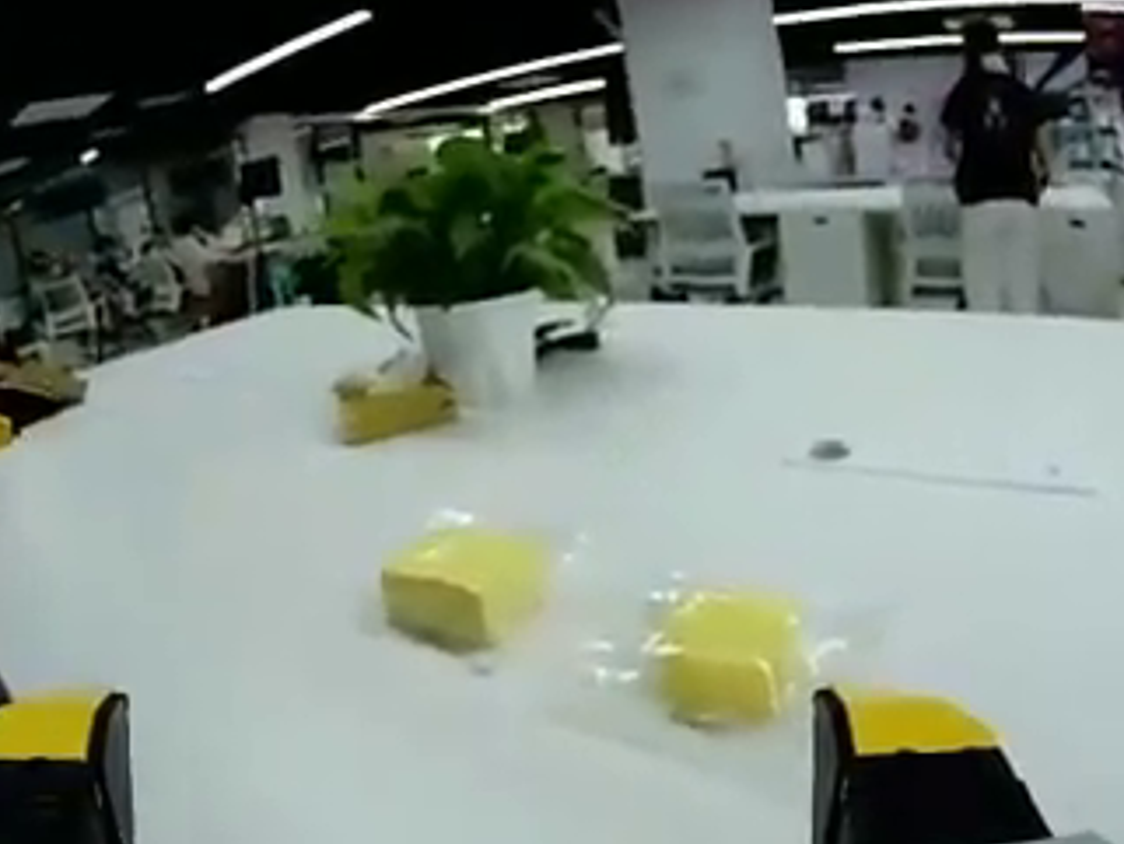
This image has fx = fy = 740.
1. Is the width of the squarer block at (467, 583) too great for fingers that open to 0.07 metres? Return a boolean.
True
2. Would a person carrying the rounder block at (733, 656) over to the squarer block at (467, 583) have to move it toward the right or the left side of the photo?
Left.
